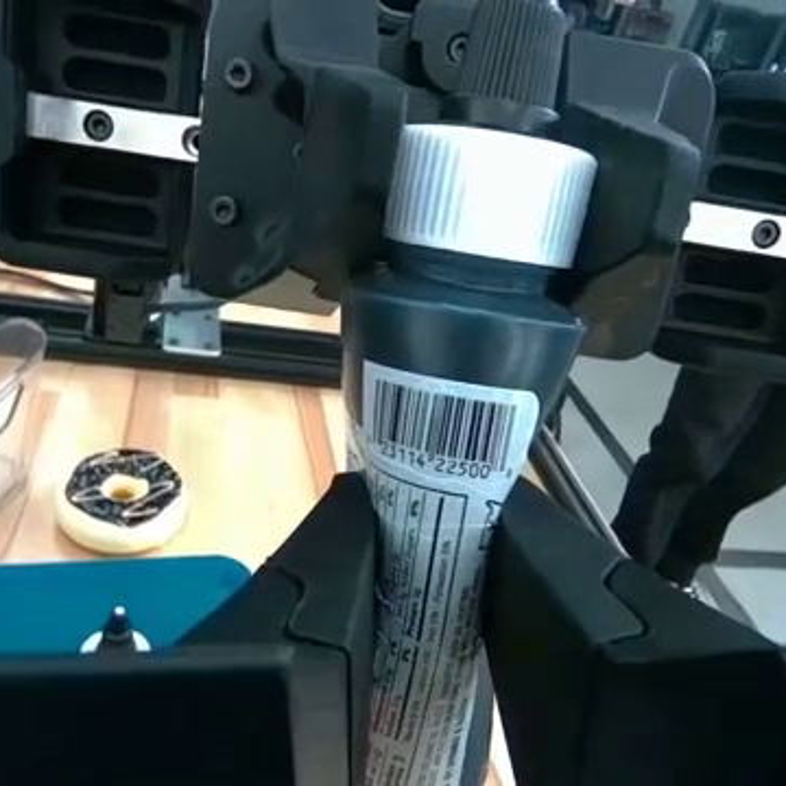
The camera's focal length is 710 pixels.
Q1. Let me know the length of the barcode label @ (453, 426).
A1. 1.7 cm.

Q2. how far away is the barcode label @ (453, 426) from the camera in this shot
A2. 8.4 cm.

